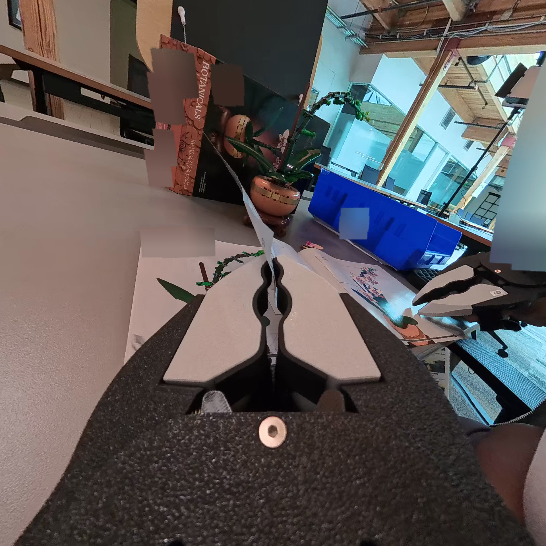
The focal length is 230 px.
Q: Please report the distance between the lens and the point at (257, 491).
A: roughly 1.6 inches
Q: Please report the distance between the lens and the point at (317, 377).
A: roughly 2.6 inches
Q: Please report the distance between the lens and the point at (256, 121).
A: roughly 14.7 inches
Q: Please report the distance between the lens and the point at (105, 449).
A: roughly 2.0 inches
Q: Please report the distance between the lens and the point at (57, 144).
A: roughly 14.8 inches
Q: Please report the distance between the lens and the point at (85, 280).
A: roughly 6.4 inches
